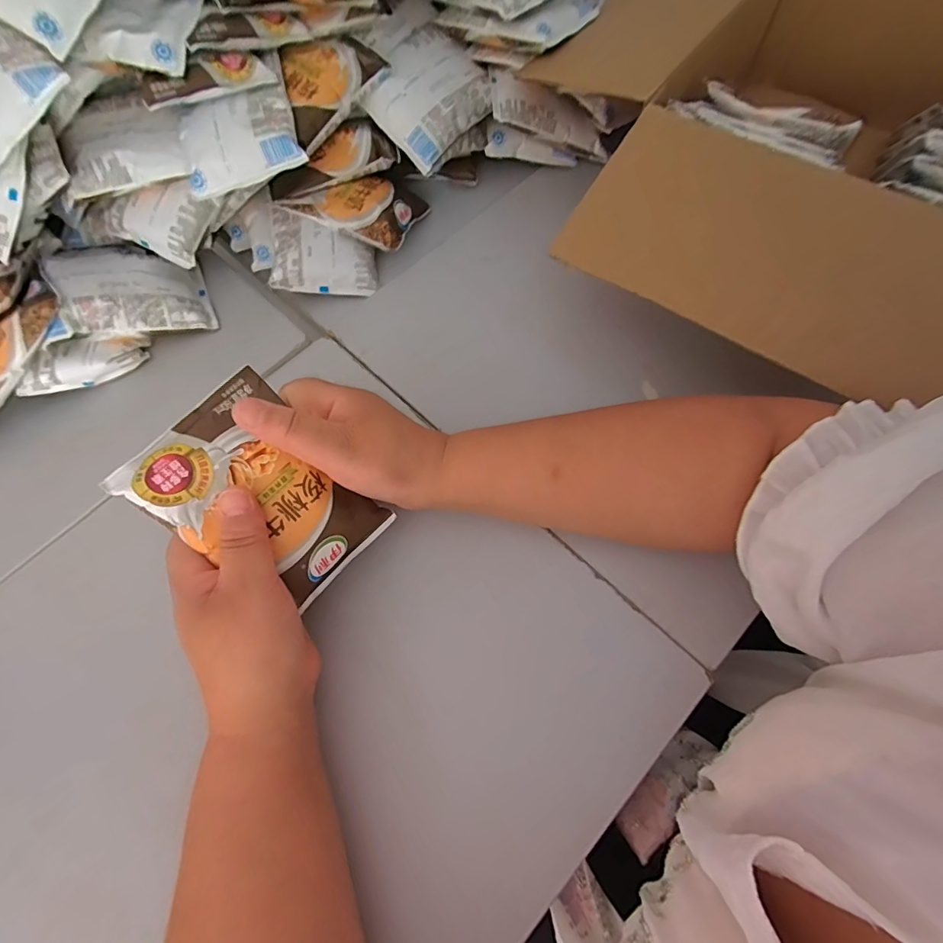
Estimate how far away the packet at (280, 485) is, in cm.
26.9
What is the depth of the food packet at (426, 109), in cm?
41.3
